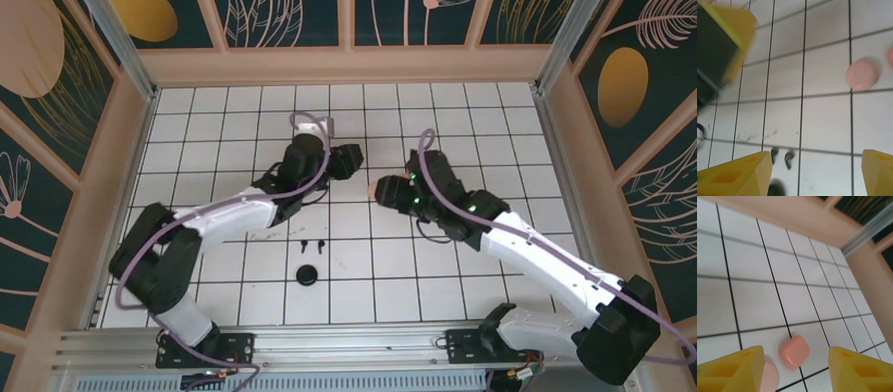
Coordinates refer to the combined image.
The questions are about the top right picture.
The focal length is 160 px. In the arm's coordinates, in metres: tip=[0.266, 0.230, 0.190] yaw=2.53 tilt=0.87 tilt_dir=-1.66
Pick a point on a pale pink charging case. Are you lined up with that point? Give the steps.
Pale pink charging case: at (862, 73)
Spot straight below the gripper: (877, 147)
Gap right in the image ≈ -0.006 m
Gap up in the image ≈ 0.109 m
Image right, in the arm's axes = (cos(yaw), sin(yaw)) = (cos(2.53), sin(2.53)) = (-0.819, 0.574)
Image up, in the arm's axes = (-sin(yaw), cos(yaw)) = (-0.574, -0.819)
Move = gap right × image right + gap up × image up = -0.006 × (-0.819, 0.574) + 0.109 × (-0.574, -0.819) = (-0.058, -0.093) m
Goal = tip + move = (0.266, 0.230) + (-0.058, -0.093) = (0.208, 0.137) m
Distance to move = √((-0.058)² + (-0.093)²) = 0.110 m
Lined up (within 0.02 m)? 0.110 ≥ 0.02, so no
